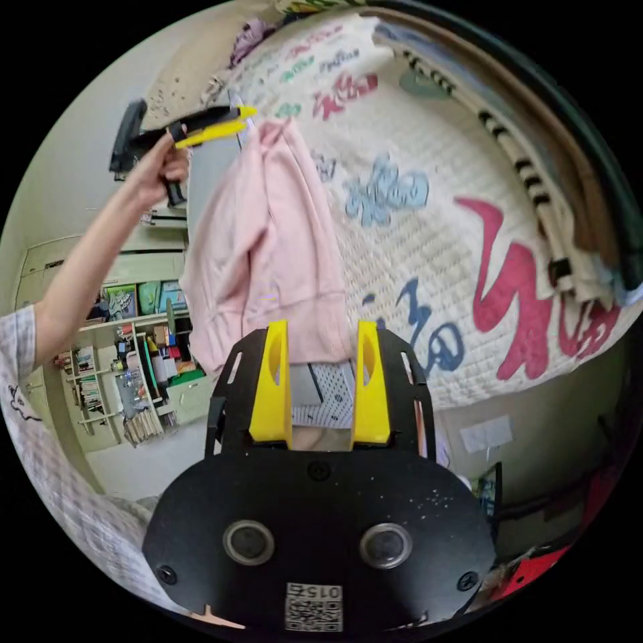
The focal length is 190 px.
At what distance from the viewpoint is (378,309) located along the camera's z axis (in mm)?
179

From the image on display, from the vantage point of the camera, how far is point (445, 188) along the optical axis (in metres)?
0.114

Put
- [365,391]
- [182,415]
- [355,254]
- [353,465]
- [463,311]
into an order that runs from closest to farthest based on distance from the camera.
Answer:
[353,465] < [365,391] < [463,311] < [355,254] < [182,415]

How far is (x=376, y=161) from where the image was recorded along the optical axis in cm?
14.2

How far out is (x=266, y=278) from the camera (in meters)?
0.248

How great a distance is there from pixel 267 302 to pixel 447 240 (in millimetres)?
224

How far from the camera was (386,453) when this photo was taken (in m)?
0.049

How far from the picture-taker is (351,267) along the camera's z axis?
19.0cm

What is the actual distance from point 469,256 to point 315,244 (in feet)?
0.509

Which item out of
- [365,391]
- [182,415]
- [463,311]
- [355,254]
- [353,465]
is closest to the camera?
[353,465]

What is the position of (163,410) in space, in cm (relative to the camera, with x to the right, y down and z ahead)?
(-160.7, 82.3, 137.5)

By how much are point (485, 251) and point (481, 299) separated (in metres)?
0.039

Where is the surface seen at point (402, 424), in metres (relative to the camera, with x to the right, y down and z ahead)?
(0.029, 0.036, 0.063)

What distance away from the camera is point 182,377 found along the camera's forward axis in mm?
1712

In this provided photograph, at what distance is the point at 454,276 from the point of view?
0.130 metres

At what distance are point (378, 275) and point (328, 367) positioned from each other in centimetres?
11.4

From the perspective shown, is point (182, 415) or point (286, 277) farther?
point (182, 415)

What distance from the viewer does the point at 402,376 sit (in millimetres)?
81

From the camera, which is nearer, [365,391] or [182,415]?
[365,391]

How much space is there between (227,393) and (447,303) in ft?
0.541

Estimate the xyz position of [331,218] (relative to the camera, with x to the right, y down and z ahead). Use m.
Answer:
(0.008, -0.121, 0.191)

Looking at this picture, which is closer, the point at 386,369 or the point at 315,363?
the point at 386,369
